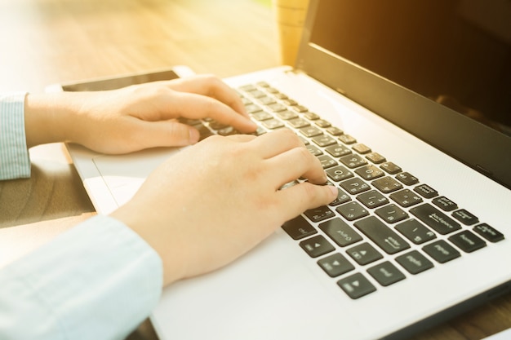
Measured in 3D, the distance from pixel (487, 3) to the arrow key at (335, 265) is 221mm.
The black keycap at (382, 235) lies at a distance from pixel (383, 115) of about 170mm.
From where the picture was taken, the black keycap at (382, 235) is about 431mm away.
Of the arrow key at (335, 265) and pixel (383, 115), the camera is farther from pixel (383, 115).
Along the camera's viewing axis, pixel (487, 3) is 491mm out.
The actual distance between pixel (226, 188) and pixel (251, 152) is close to 38mm.
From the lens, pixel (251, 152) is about 462mm away.
